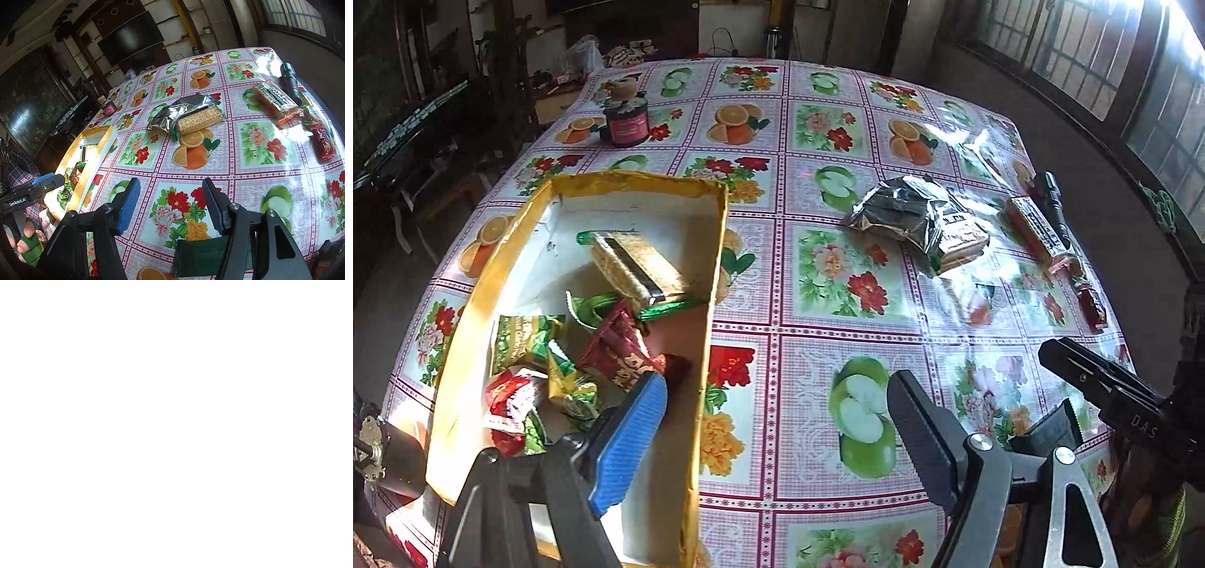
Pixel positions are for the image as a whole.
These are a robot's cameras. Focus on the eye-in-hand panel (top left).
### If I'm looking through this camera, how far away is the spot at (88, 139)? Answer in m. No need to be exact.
0.42

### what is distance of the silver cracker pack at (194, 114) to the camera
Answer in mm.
252

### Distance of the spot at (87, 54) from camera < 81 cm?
no

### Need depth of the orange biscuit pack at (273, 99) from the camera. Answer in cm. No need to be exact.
19

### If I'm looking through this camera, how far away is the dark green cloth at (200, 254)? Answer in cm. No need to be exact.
11

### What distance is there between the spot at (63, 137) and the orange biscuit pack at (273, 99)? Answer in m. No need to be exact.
1.99

